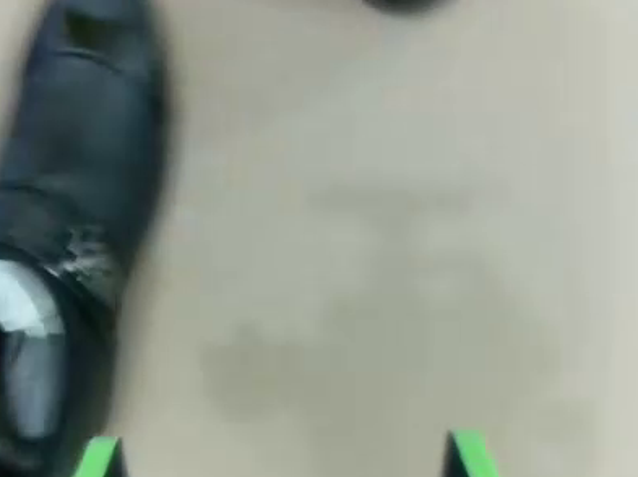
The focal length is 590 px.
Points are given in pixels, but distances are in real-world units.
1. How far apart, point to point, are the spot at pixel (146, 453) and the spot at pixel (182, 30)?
233 millimeters
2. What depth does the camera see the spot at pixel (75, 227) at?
232 millimeters
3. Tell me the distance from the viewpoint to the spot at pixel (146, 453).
304 millimeters
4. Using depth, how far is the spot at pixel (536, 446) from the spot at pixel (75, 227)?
276 millimeters
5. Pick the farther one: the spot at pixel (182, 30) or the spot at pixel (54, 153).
the spot at pixel (182, 30)
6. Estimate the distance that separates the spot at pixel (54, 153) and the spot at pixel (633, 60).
320 millimeters
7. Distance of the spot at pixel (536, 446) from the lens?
316 millimeters
